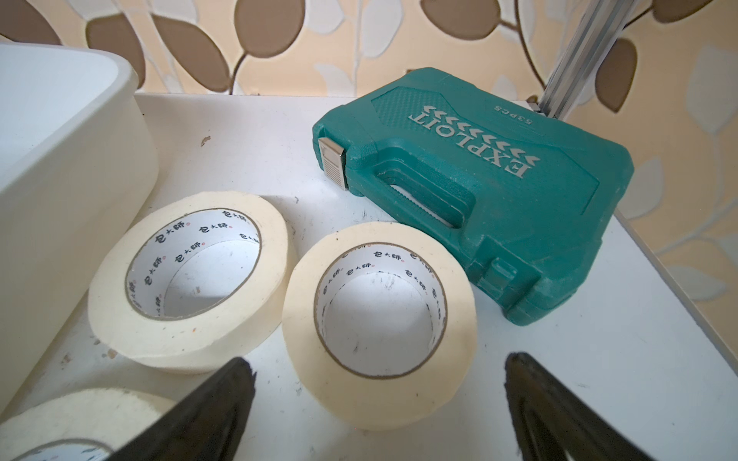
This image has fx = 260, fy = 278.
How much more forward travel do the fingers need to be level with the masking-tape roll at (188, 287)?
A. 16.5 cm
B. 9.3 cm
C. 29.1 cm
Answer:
B
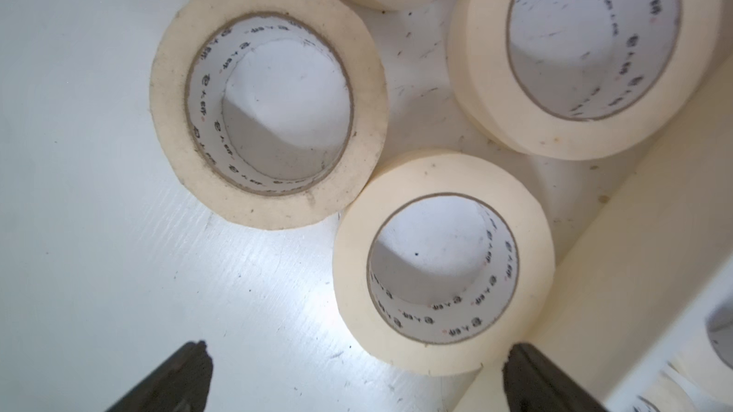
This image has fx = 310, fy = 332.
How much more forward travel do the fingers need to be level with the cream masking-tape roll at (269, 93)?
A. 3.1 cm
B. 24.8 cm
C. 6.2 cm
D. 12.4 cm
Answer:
D
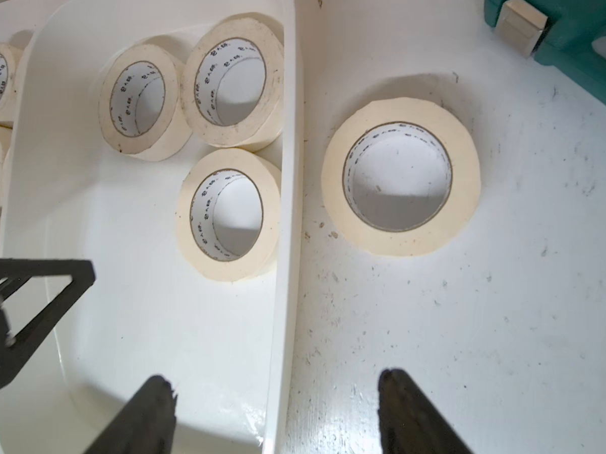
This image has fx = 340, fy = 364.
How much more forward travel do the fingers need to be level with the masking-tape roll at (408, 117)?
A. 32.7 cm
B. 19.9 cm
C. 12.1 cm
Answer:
B
